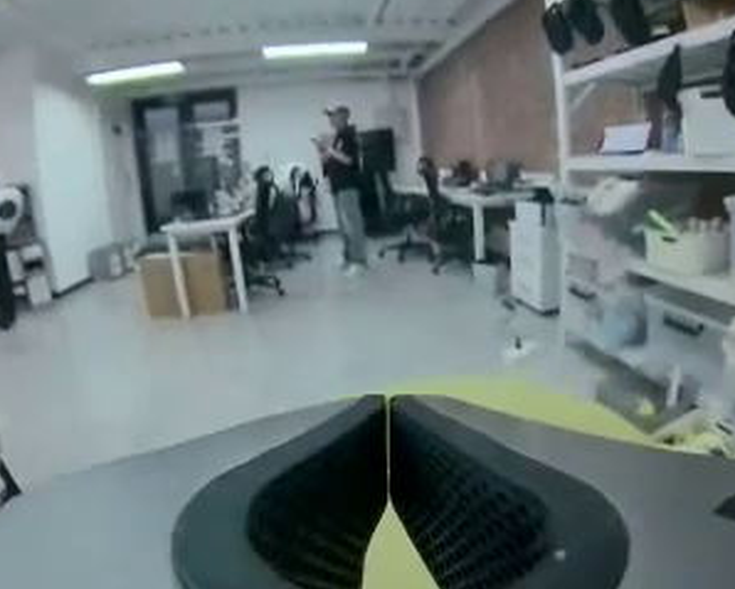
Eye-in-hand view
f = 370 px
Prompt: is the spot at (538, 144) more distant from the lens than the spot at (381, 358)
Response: Yes.

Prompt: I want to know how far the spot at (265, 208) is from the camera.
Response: 3.05 m.

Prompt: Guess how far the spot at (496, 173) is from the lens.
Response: It's about 3.07 m away.

